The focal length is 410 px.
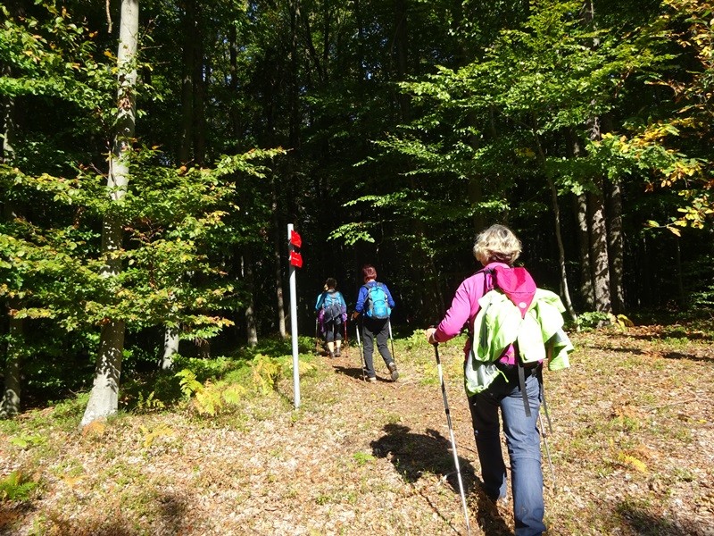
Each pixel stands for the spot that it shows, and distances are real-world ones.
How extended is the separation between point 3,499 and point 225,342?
710 inches

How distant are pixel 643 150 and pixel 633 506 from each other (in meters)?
6.28

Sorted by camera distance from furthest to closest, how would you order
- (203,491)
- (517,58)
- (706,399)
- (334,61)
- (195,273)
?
(334,61) → (195,273) → (517,58) → (706,399) → (203,491)

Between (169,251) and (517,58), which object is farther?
(517,58)

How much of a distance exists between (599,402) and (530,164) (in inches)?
308

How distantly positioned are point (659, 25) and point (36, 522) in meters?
11.2

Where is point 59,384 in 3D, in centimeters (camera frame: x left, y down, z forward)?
(693, 271, 959)

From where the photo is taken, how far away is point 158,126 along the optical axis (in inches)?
476

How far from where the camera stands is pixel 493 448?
3443 mm

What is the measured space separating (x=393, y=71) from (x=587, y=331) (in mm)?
10857

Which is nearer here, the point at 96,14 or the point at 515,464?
the point at 515,464

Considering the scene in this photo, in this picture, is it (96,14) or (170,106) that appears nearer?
(96,14)

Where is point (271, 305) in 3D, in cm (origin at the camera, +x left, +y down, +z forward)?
(503, 218, 2428)

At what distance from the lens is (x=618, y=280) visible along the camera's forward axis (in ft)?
44.0

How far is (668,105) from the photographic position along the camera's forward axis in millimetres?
10773

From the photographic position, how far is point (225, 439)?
5.69m

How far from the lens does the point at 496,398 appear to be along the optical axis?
3.09 meters

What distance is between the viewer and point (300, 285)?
67.2 feet

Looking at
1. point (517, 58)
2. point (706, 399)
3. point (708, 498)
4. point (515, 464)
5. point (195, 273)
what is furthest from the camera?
point (195, 273)

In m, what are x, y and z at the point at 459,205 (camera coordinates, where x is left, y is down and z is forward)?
(-3.02, -1.83, 12.16)

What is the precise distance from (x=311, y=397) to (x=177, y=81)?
38.1 ft

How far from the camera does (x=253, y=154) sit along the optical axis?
695 centimetres

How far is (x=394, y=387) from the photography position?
784 cm
